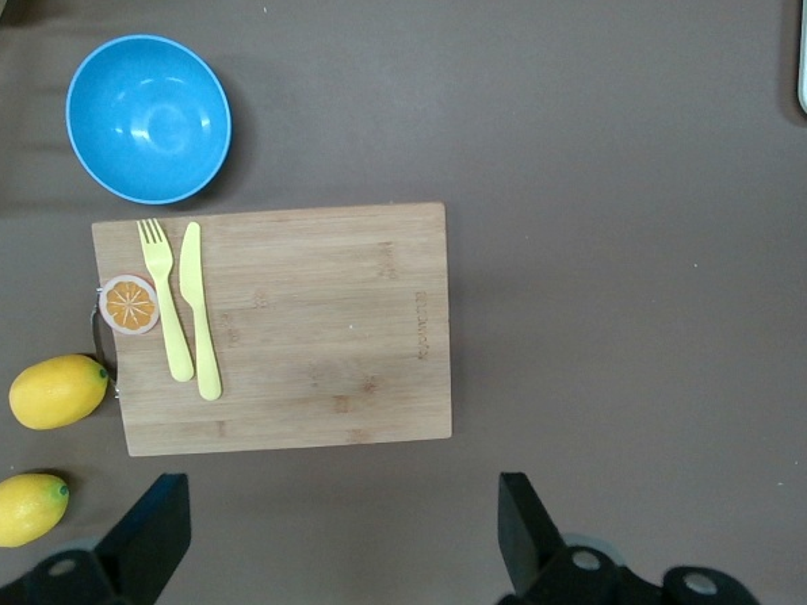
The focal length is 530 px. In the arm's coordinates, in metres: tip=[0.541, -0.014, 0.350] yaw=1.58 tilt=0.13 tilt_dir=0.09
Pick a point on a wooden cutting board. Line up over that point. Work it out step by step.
Wooden cutting board: at (326, 299)
Where the gripper would land: (362, 272)
Offset right in the picture ≈ -0.035 m
Offset up in the picture ≈ -0.026 m
Picture right, in the arm's axes = (cos(yaw), sin(yaw)) = (cos(1.58), sin(1.58)) = (-0.009, 1.000)
Picture up, in the arm's axes = (-sin(yaw), cos(yaw)) = (-1.000, -0.009)
Move = offset right × picture right + offset up × picture up = -0.035 × (-0.009, 1.000) + (-0.026) × (-1.000, -0.009) = (0.026, -0.035) m
New position = tip + move = (0.541, -0.014) + (0.026, -0.035) = (0.567, -0.049) m
Distance to move = √(0.026² + (-0.035)²) = 0.044 m
Lined up before moving (within 0.02 m)? 0.044 ≥ 0.02, so no
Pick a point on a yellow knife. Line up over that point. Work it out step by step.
Yellow knife: at (191, 247)
Where the gripper would land: (362, 272)
Offset right in the picture ≈ -0.159 m
Offset up in the picture ≈ 0.028 m
Picture right, in the arm's axes = (cos(yaw), sin(yaw)) = (cos(1.58), sin(1.58)) = (-0.009, 1.000)
Picture up, in the arm's axes = (-sin(yaw), cos(yaw)) = (-1.000, -0.009)
Move = offset right × picture right + offset up × picture up = -0.159 × (-0.009, 1.000) + 0.028 × (-1.000, -0.009) = (-0.027, -0.159) m
New position = tip + move = (0.541, -0.014) + (-0.027, -0.159) = (0.514, -0.173) m
Distance to move = √((-0.027)² + (-0.159)²) = 0.161 m
Lined up before moving (within 0.02 m)? 0.161 ≥ 0.02, so no
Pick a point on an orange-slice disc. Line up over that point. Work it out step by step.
Orange-slice disc: at (127, 299)
Where the gripper would land: (362, 272)
Offset right in the picture ≈ -0.222 m
Offset up in the picture ≈ -0.020 m
Picture right, in the arm's axes = (cos(yaw), sin(yaw)) = (cos(1.58), sin(1.58)) = (-0.009, 1.000)
Picture up, in the arm's axes = (-sin(yaw), cos(yaw)) = (-1.000, -0.009)
Move = offset right × picture right + offset up × picture up = -0.222 × (-0.009, 1.000) + (-0.020) × (-1.000, -0.009) = (0.022, -0.222) m
New position = tip + move = (0.541, -0.014) + (0.022, -0.222) = (0.563, -0.236) m
Distance to move = √(0.022² + (-0.222)²) = 0.223 m
Lined up before moving (within 0.02 m)? 0.223 ≥ 0.02, so no
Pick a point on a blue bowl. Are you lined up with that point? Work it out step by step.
Blue bowl: at (149, 118)
Where the gripper would land: (362, 272)
Offset right in the picture ≈ -0.186 m
Offset up in the picture ≈ 0.144 m
Picture right, in the arm's axes = (cos(yaw), sin(yaw)) = (cos(1.58), sin(1.58)) = (-0.009, 1.000)
Picture up, in the arm's axes = (-sin(yaw), cos(yaw)) = (-1.000, -0.009)
Move = offset right × picture right + offset up × picture up = -0.186 × (-0.009, 1.000) + 0.144 × (-1.000, -0.009) = (-0.142, -0.187) m
New position = tip + move = (0.541, -0.014) + (-0.142, -0.187) = (0.399, -0.201) m
Distance to move = √((-0.142)² + (-0.187)²) = 0.235 m
Lined up (within 0.02 m)? 0.235 ≥ 0.02, so no
